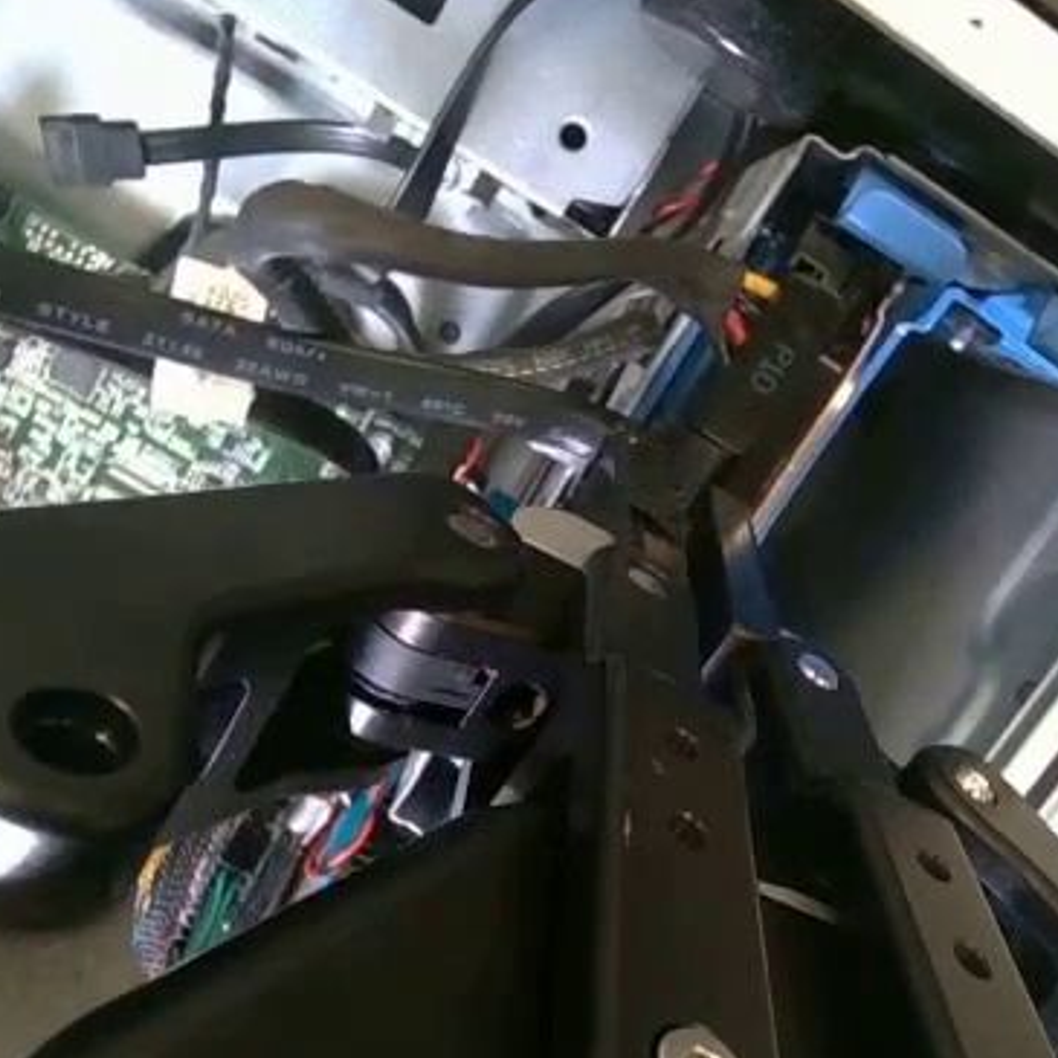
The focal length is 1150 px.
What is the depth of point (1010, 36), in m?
0.128
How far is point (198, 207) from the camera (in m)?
0.259
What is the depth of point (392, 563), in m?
0.097
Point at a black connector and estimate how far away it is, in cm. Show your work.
Pixel: (91, 149)
Edge pixels: (44, 150), (143, 150)
Span in the image = 143 - 44 = 99 px
True span ~ 1.9 cm
Distance from the camera = focal length * true span / span in the image = 1150 * 1.9 / 99 = 22.1 cm
